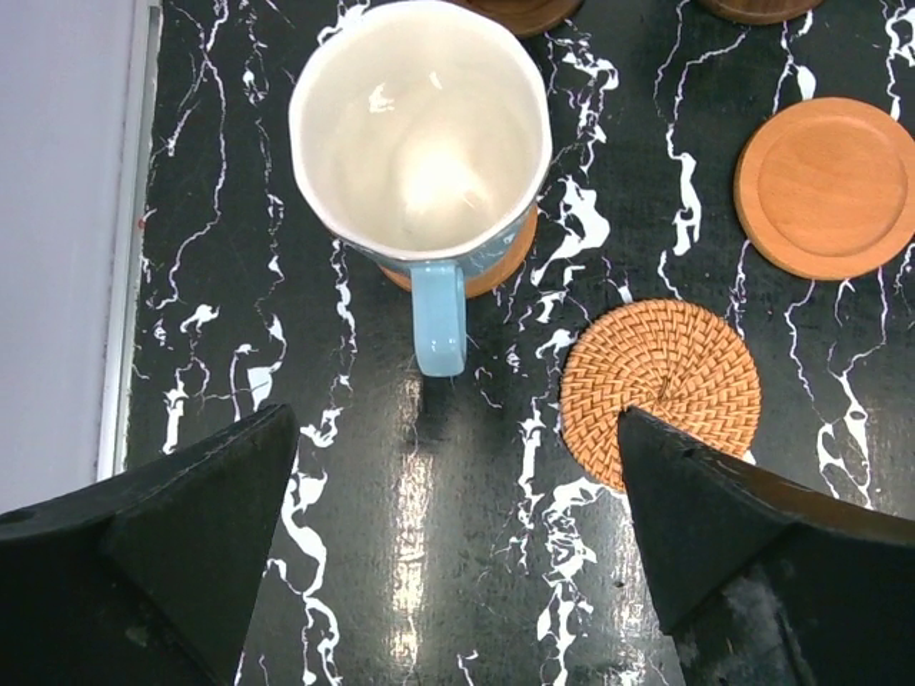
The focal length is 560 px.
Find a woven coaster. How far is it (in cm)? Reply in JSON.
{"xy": [668, 358], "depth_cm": 27.4}
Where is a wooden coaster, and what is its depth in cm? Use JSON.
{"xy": [824, 177], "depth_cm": 27.2}
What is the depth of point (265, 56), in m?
0.301
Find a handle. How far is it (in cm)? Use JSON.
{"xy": [436, 285], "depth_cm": 18.1}
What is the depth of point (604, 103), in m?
0.287
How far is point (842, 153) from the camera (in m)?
0.272
